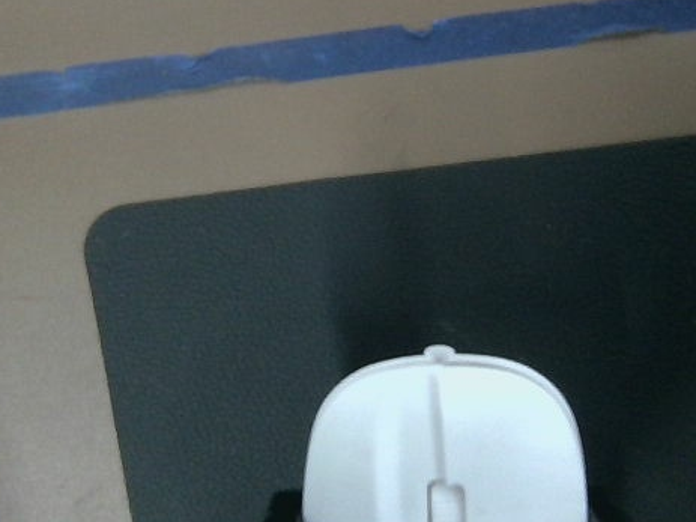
the spot at pixel (184, 372) depth estimate - 17.9cm
the mat @ (203, 303)/the mouse @ (439, 498) closer to camera - the mouse
closest between the spot at pixel (269, 424) and the spot at pixel (535, 489) - the spot at pixel (535, 489)
